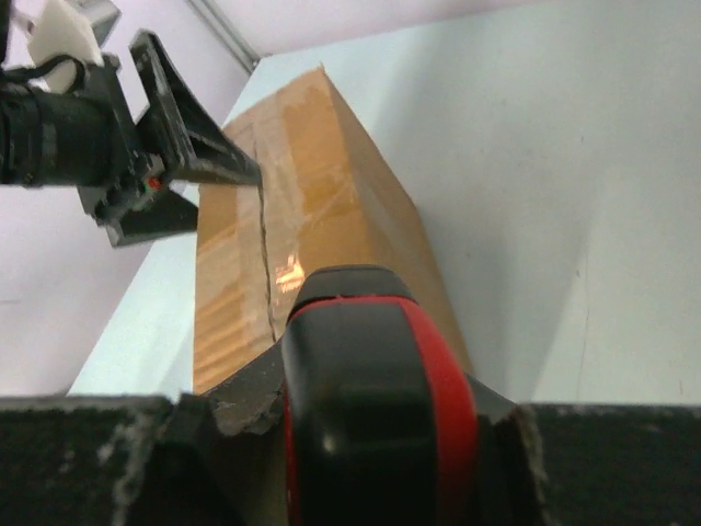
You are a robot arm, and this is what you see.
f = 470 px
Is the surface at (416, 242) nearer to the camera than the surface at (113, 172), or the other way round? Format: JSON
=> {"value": "surface at (113, 172)"}
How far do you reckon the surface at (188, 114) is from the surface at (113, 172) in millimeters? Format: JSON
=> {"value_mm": 63}
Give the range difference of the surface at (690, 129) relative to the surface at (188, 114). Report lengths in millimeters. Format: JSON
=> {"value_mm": 117}
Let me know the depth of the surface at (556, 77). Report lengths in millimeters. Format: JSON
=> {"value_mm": 543}
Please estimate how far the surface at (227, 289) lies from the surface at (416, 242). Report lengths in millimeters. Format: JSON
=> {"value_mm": 190}
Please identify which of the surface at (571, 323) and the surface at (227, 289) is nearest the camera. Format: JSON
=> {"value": "surface at (227, 289)"}
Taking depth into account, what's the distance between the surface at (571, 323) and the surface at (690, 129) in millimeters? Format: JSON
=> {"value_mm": 220}
